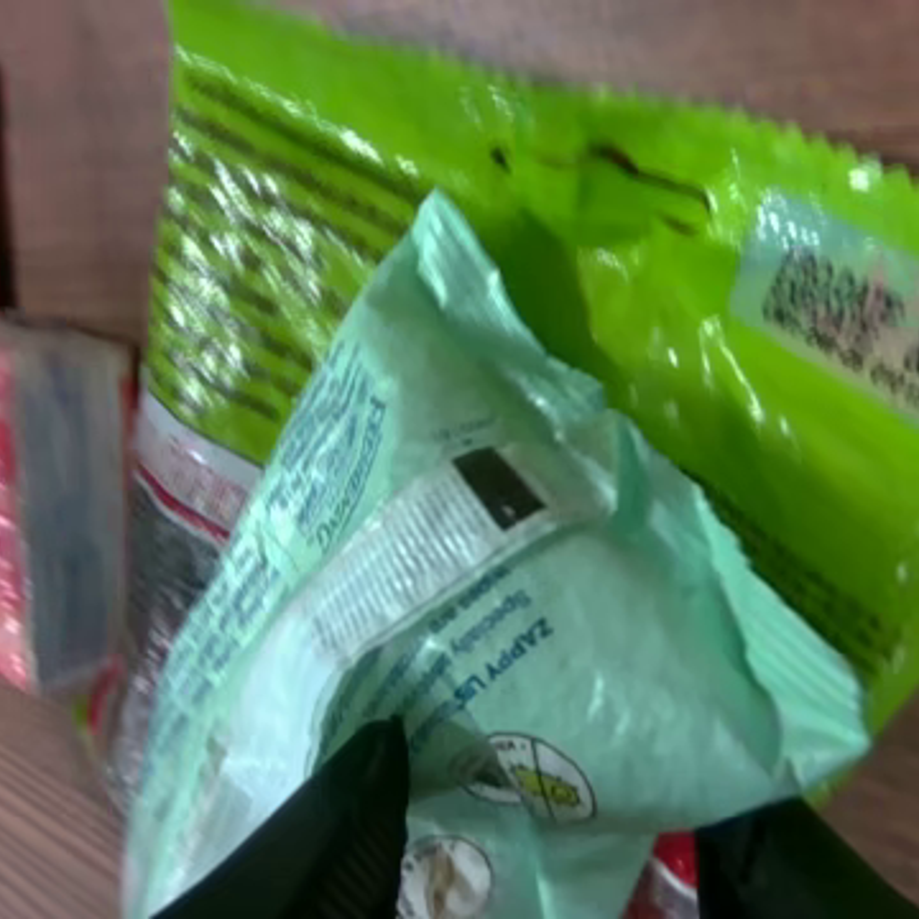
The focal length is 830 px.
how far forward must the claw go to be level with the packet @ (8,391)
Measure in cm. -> 7.4
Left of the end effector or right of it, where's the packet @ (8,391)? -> left
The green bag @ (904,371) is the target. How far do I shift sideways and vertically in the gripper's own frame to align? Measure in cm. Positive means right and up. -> [4.0, 4.2]
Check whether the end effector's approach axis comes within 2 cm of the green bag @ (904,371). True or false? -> false
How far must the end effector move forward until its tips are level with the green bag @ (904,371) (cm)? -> 1.6
